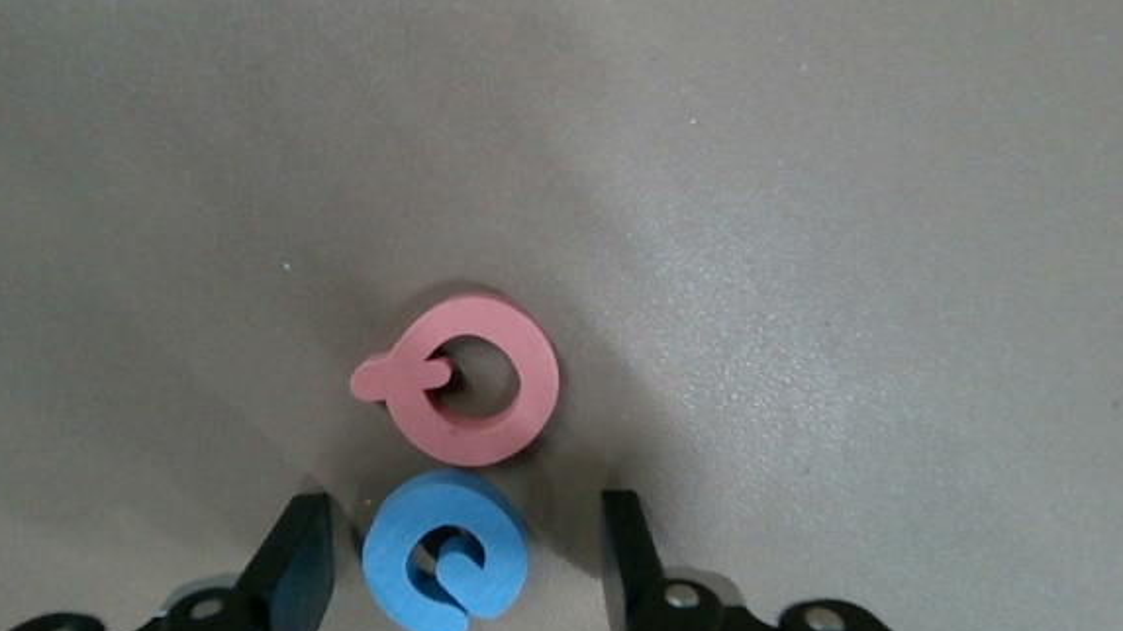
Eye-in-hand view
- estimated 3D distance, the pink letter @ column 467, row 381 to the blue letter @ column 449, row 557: 3.4 cm
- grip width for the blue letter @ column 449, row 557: 3.2 cm
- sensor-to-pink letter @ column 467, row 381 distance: 15.0 cm
